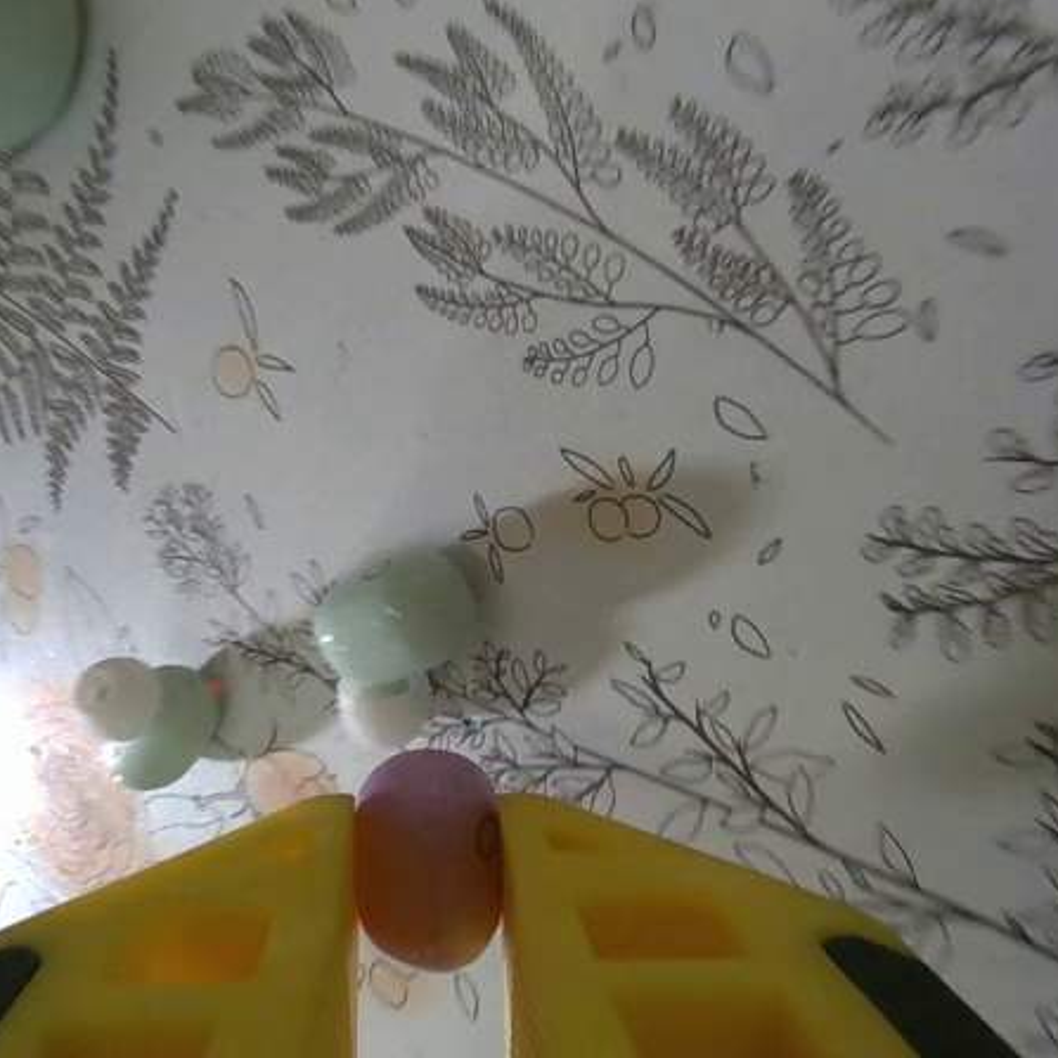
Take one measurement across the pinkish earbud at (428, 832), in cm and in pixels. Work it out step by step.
True span ≈ 2.1 cm
Endpoints: (428, 749), (428, 969)
Span in the image = 969 - 749 = 220 px
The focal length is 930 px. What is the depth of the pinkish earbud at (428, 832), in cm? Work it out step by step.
Depth = focal length · true span / span in the image = 930 · 2.1 / 220 = 8.9 cm
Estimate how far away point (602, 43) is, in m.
0.105
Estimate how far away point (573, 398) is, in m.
0.110
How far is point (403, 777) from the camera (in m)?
0.092
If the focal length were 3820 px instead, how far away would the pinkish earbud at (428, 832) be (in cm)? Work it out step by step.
Depth = focal length · true span / span in the image = 3820 · 2.1 / 220 = 36.5 cm
